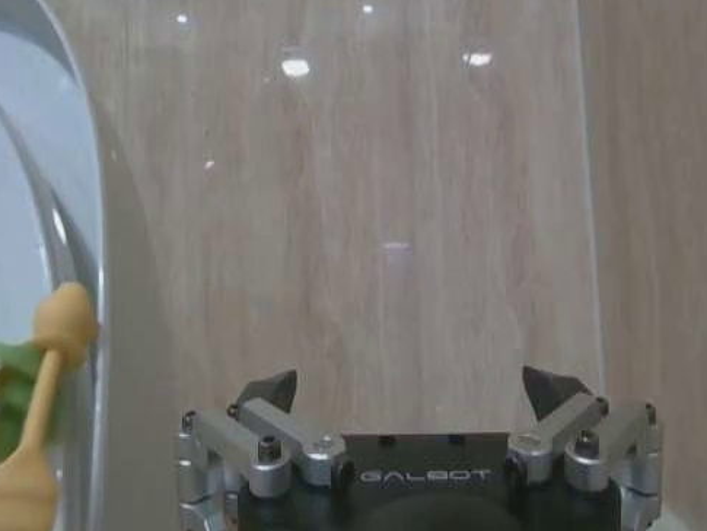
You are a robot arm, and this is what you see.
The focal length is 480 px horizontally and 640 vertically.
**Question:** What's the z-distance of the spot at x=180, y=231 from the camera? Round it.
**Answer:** About 50 centimeters.

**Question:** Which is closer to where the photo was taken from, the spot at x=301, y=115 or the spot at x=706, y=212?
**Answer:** The spot at x=706, y=212.

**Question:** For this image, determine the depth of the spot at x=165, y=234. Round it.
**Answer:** About 51 centimeters.

